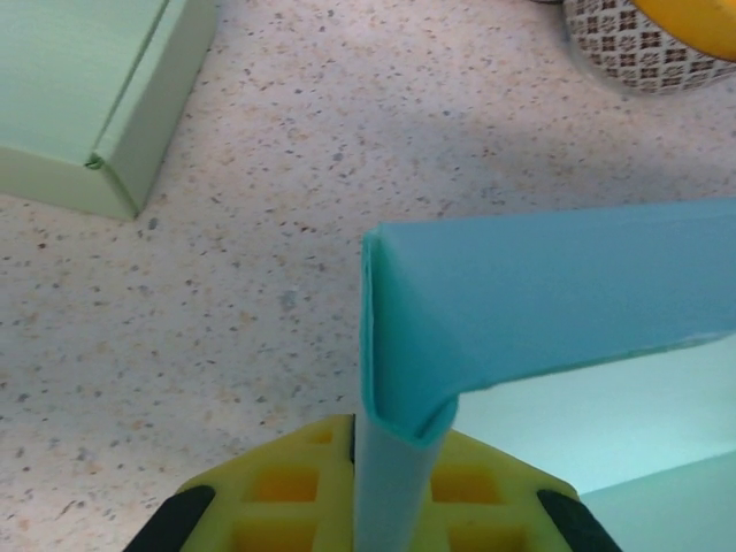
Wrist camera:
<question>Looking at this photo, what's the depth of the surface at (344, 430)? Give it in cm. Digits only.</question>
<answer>8.1</answer>
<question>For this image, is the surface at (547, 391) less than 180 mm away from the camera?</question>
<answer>yes</answer>
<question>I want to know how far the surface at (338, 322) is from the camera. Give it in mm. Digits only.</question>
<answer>186</answer>
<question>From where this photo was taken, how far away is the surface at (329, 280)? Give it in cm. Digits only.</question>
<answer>19.1</answer>
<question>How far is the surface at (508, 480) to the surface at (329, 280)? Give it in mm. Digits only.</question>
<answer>135</answer>
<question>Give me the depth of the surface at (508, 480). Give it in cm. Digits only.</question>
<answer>6.4</answer>
